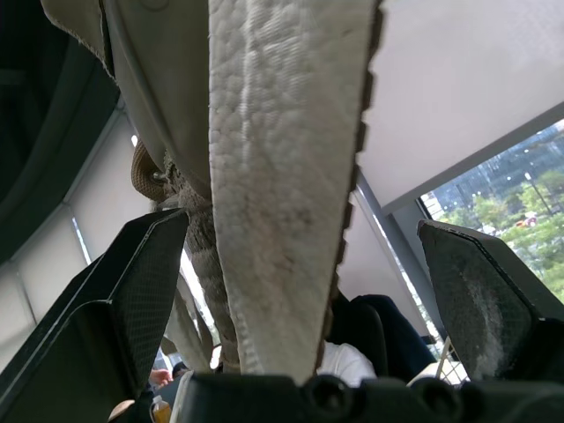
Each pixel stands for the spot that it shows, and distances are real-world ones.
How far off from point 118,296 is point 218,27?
0.066m

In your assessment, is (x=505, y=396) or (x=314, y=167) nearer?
(x=505, y=396)

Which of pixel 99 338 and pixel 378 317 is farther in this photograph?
pixel 378 317

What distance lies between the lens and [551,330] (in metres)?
0.061

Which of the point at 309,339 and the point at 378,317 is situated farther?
the point at 378,317

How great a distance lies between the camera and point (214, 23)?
0.085m

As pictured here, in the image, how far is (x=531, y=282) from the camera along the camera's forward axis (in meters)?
0.069

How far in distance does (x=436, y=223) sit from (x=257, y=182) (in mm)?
57

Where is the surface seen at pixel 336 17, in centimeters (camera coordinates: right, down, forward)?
(1.1, -3.9, 6.9)

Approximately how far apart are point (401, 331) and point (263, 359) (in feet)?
2.885

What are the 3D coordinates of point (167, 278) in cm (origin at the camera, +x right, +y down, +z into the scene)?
(-3.0, 1.8, 9.1)

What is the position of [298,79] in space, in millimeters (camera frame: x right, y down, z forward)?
(4, -28, 73)

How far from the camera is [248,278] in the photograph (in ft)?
0.312

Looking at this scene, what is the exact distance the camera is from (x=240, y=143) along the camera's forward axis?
86 millimetres

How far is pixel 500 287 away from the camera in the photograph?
0.071m

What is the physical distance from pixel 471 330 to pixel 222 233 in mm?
67

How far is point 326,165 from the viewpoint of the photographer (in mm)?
82

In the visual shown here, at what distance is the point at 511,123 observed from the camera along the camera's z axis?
2.929 feet

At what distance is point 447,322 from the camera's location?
9.1cm

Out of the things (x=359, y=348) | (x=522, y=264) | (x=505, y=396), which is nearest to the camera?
(x=505, y=396)

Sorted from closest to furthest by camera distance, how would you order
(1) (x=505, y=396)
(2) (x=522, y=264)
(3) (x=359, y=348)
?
(1) (x=505, y=396)
(2) (x=522, y=264)
(3) (x=359, y=348)

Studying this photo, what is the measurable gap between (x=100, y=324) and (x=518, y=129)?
3.533ft
